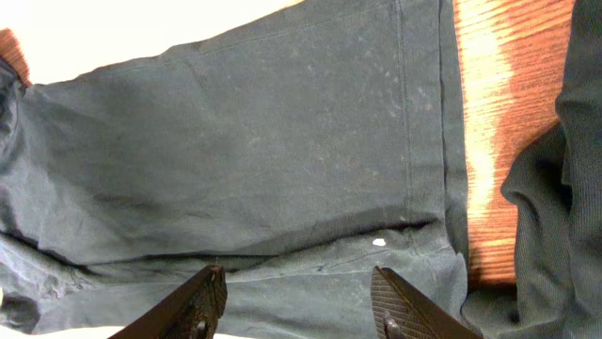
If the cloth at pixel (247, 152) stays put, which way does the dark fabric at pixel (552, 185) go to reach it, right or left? left
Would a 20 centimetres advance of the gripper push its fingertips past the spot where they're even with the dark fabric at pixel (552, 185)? yes
